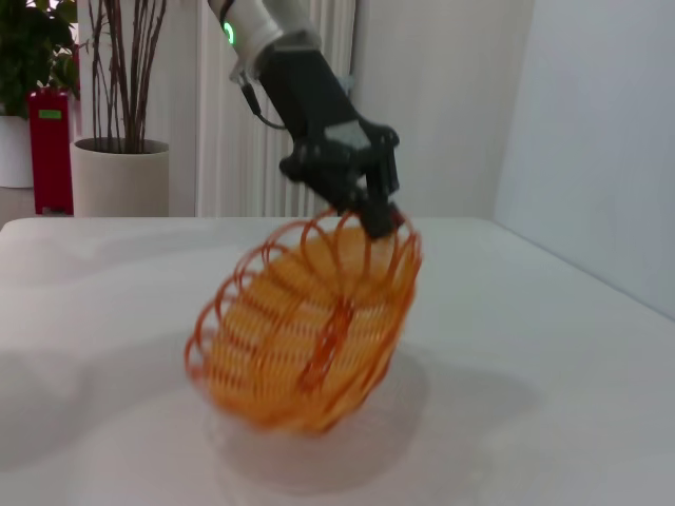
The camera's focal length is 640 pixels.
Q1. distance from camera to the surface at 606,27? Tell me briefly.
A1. The surface at 606,27 is at a depth of 68.0cm.

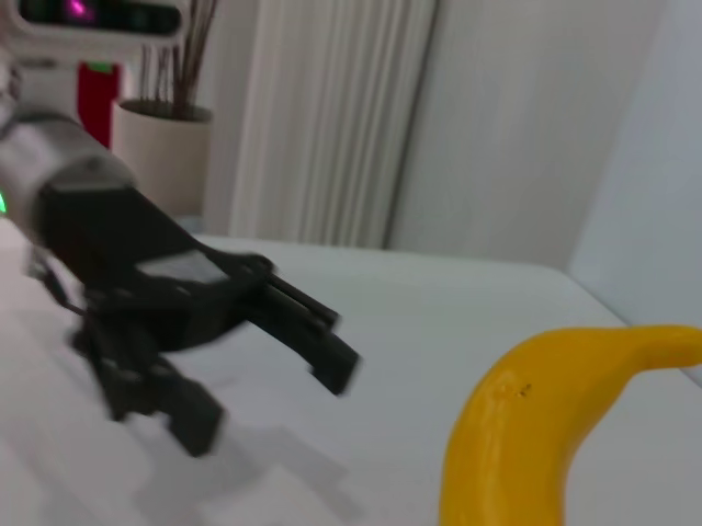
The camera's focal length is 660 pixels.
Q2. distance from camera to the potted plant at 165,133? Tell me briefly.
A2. The potted plant at 165,133 is at a depth of 209.1cm.

